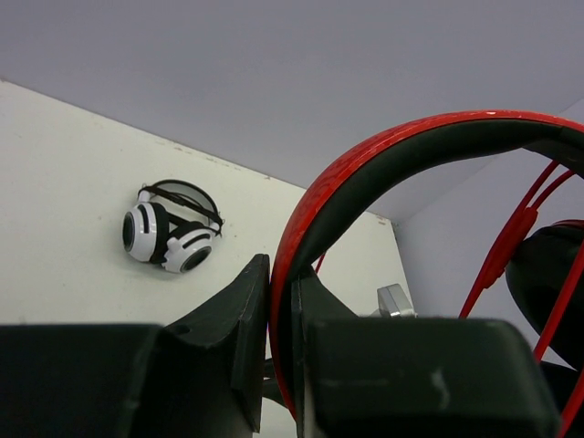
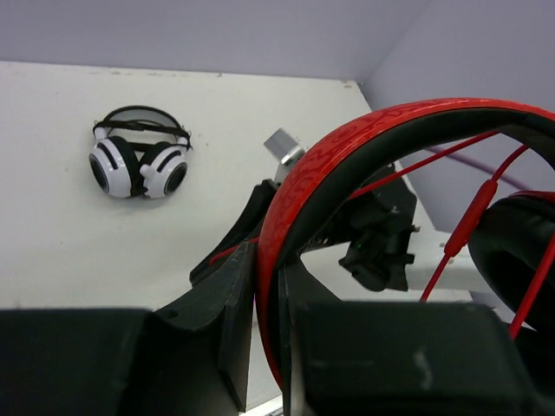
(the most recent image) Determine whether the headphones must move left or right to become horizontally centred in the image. right
